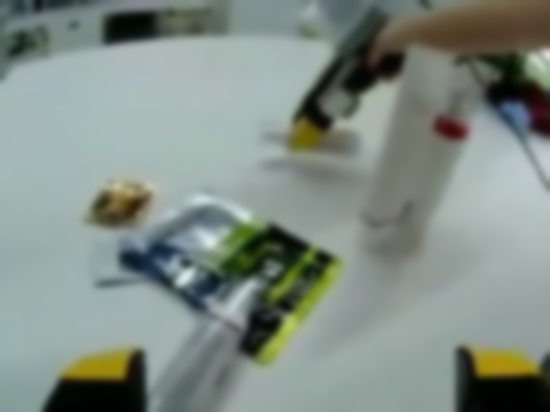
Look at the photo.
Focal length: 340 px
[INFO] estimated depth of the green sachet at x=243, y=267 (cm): 27.0
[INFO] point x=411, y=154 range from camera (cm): 24.9
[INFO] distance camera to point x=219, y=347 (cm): 18.5
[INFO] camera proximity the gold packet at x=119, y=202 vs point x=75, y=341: point x=75, y=341
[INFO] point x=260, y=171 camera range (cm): 38.8
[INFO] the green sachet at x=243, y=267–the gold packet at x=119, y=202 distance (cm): 15.1
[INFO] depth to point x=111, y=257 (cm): 26.1
